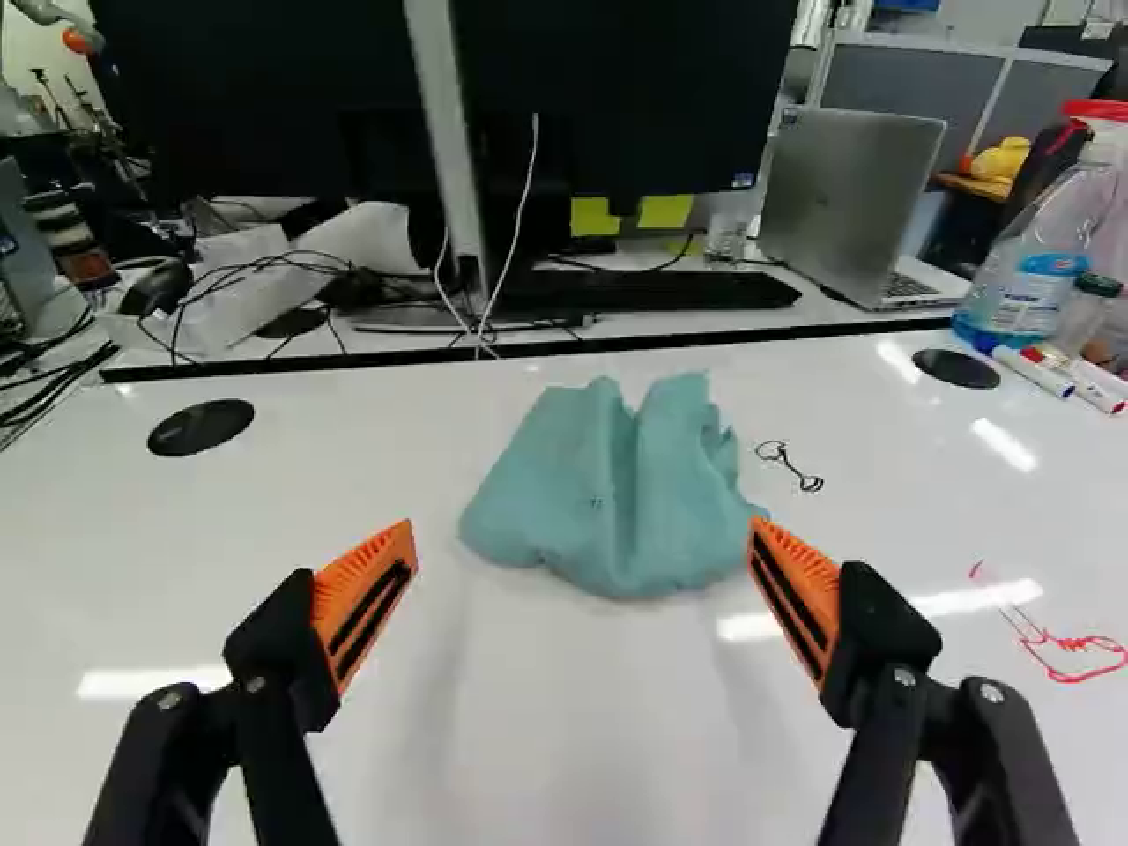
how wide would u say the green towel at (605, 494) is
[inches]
approx. 7.8 inches
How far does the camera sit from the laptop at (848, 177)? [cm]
approx. 58.4 centimetres
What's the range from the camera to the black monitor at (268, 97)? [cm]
approx. 40.6 centimetres
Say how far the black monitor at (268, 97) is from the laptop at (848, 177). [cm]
approx. 71.0 centimetres
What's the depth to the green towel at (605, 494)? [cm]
approx. 29.9 centimetres
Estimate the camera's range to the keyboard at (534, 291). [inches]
approx. 23.1 inches
